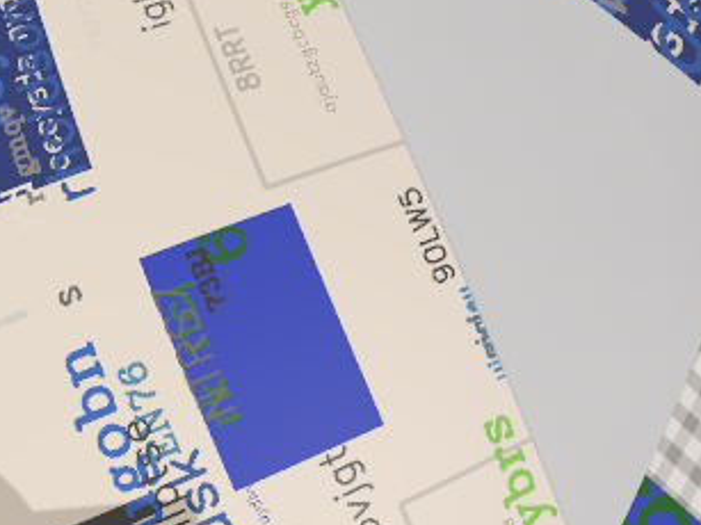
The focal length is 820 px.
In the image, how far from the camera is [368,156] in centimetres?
19.7

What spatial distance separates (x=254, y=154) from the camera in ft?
0.62

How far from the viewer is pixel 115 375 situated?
17.1 centimetres

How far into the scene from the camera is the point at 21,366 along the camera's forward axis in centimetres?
16.6

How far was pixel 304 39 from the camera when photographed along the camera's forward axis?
20.0 centimetres

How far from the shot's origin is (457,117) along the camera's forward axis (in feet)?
0.68

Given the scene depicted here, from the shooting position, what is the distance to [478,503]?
0.607ft

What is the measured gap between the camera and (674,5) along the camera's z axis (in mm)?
237

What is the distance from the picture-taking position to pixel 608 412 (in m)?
0.20
